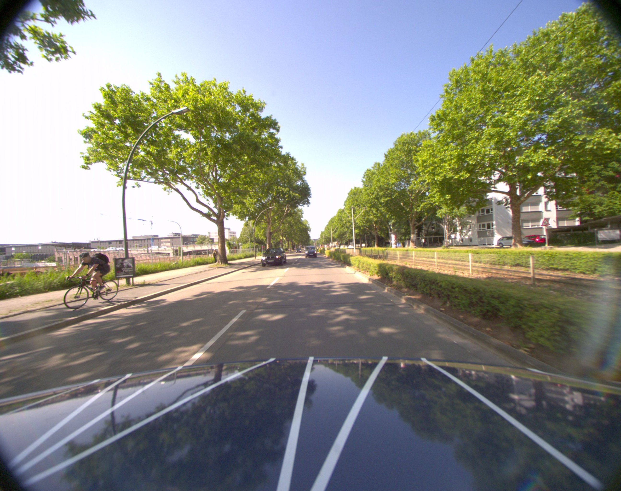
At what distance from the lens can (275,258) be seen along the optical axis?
19.8 meters

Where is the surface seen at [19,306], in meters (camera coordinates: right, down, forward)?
(-9.86, 1.98, 7.37)

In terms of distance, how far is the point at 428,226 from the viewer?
6235 centimetres

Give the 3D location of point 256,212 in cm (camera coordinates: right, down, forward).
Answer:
(-1048, -679, 4160)

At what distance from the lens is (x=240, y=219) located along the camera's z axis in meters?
42.9

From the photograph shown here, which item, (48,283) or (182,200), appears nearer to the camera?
(48,283)

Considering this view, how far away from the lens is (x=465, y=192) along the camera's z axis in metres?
22.4

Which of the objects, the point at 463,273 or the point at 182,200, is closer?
the point at 463,273

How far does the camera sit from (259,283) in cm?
1082

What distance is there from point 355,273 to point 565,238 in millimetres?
26582

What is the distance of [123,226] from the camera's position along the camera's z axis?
33.6 ft

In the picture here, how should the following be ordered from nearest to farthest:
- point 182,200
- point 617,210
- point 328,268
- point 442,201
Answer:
point 328,268 → point 182,200 → point 442,201 → point 617,210

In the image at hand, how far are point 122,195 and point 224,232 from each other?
11.7m

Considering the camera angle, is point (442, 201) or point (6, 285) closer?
point (6, 285)

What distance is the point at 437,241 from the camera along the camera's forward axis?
5768 centimetres

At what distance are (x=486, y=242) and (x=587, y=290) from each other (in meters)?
43.1

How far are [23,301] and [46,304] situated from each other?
76.5 inches

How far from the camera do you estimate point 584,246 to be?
790 inches

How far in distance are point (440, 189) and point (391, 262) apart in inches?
539

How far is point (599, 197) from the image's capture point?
113ft

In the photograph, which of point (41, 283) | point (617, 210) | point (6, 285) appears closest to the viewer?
point (6, 285)

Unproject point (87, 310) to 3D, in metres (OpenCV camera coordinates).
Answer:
(-6.89, 1.93, 6.70)

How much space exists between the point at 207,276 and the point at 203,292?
5651 mm
